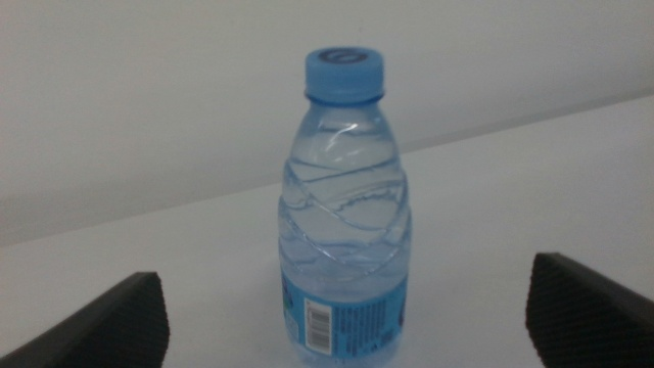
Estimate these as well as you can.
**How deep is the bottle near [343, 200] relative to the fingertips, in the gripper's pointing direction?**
approximately 8.4cm

